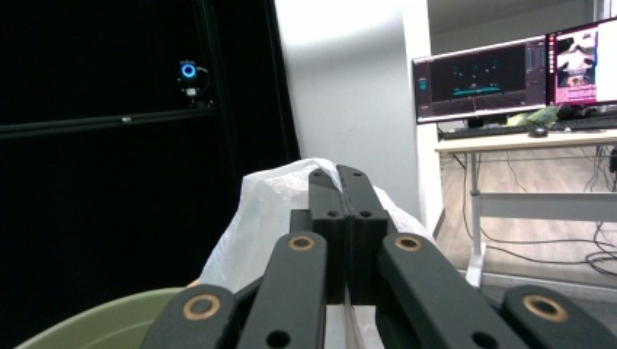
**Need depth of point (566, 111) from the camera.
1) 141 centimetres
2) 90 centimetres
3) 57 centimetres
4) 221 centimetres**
1)

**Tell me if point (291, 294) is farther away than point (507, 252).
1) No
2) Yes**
1)

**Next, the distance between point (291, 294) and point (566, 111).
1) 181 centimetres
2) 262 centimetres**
1)

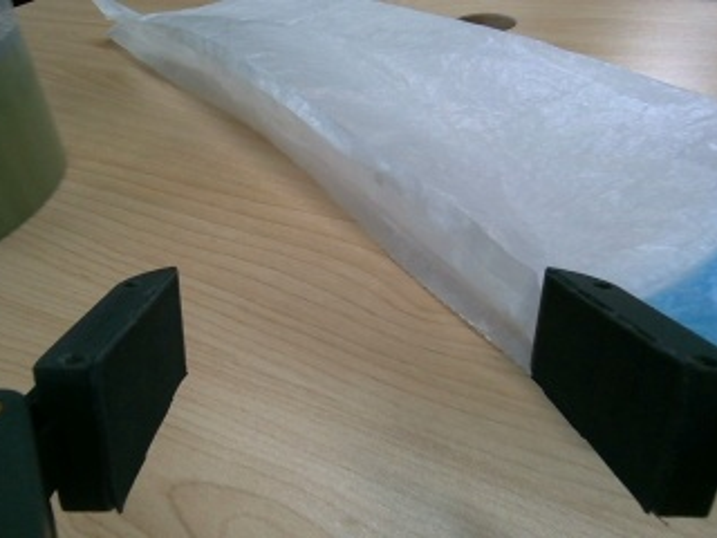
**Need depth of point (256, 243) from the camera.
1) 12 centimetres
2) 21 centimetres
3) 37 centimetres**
2)

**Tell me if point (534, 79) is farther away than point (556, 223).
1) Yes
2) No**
1)

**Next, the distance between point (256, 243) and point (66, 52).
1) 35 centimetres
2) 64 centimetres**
1)

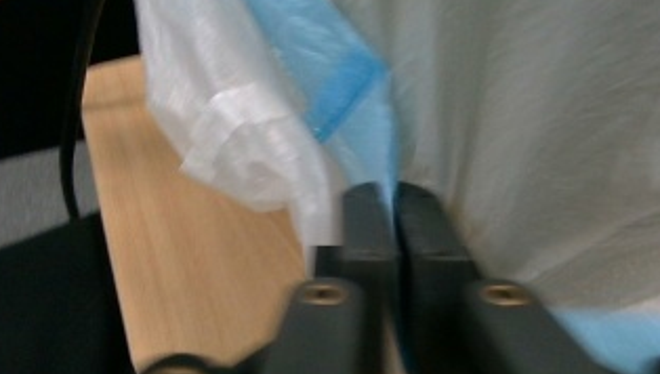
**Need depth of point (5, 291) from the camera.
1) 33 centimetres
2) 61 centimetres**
1)

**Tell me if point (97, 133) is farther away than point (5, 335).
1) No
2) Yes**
2)

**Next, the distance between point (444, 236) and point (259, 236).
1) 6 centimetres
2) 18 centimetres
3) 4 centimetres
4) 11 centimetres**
2)

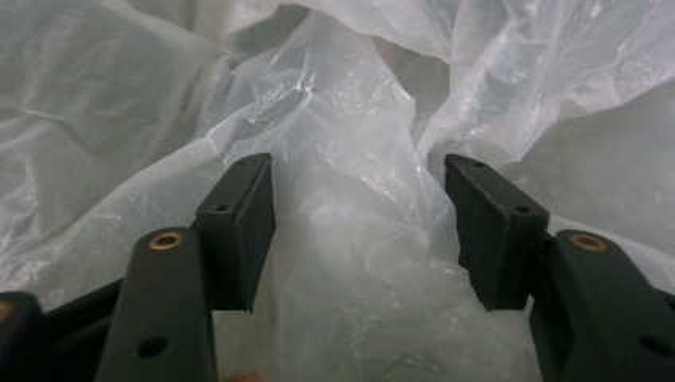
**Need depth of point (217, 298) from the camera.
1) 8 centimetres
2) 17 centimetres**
1)

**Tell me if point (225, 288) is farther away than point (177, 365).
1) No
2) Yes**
2)

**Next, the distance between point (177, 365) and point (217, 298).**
4 centimetres.

